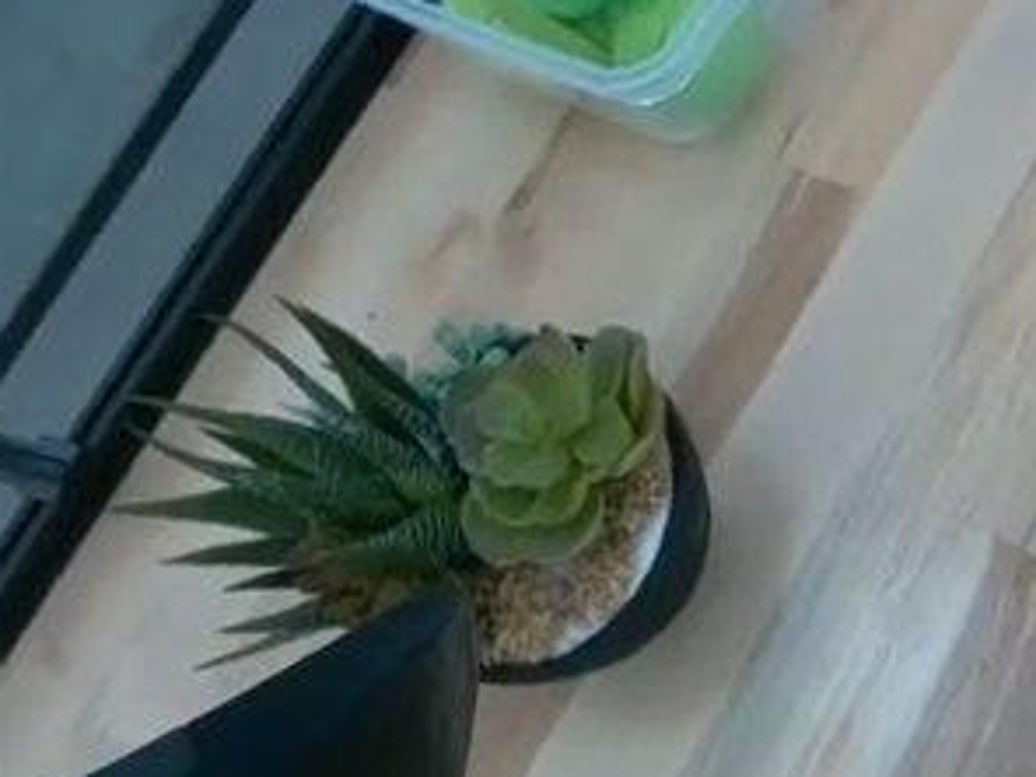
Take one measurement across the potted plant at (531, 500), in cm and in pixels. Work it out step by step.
Real size ≈ 13.6 cm
Edges: (213, 484), (709, 509)
Size in the image = √((709 − 213)² + (509 − 484)²) = 497 px
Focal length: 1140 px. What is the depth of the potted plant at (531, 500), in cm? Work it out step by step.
Depth = focal length × real size / size in the image = 1140 × 13.6 / 497 = 31.2 cm
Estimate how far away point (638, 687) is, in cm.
35.3
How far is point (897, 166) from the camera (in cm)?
38.2
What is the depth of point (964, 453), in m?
0.340
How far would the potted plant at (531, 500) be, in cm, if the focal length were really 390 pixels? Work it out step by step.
Depth = focal length × real size / size in the image = 390 × 13.6 / 497 = 10.7 cm
